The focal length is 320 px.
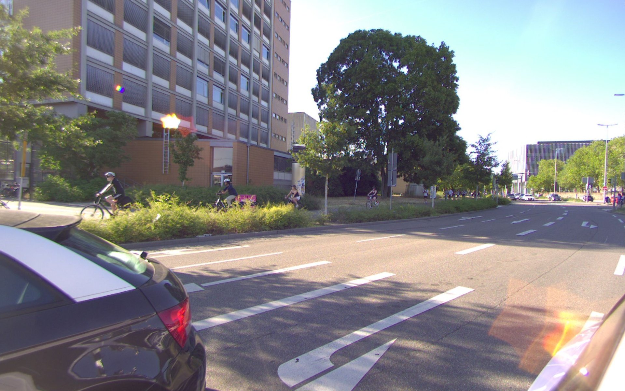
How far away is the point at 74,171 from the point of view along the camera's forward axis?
24.6 metres

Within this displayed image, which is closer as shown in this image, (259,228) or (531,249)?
(531,249)

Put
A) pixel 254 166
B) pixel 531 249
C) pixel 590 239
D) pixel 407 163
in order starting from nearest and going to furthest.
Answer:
1. pixel 531 249
2. pixel 590 239
3. pixel 254 166
4. pixel 407 163

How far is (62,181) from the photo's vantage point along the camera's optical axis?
2290 cm

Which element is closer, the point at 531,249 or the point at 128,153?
the point at 531,249

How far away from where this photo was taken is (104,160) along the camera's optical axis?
980 inches

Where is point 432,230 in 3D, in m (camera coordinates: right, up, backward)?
(5.06, -1.51, -13.16)

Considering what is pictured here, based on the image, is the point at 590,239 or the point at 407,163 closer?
the point at 590,239

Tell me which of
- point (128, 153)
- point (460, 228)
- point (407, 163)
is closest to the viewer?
point (460, 228)

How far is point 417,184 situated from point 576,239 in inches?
1548

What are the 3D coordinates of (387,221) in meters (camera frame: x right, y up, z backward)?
(4.15, -1.47, -16.86)

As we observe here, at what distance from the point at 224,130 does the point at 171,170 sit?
60.7 ft

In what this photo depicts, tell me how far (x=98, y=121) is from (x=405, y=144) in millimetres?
26581

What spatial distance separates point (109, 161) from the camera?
82.7ft

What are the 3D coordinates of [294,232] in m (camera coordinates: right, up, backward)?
(-0.51, -1.44, -11.85)

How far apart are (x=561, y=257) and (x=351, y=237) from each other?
5.56 metres

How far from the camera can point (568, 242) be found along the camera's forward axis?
32.8ft

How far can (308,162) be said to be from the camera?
14.5m

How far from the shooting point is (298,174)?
21.6 meters

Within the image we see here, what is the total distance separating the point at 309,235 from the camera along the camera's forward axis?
36.9 ft

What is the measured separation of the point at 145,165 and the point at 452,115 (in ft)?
101

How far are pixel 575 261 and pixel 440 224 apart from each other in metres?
8.85

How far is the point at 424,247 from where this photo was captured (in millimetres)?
8984
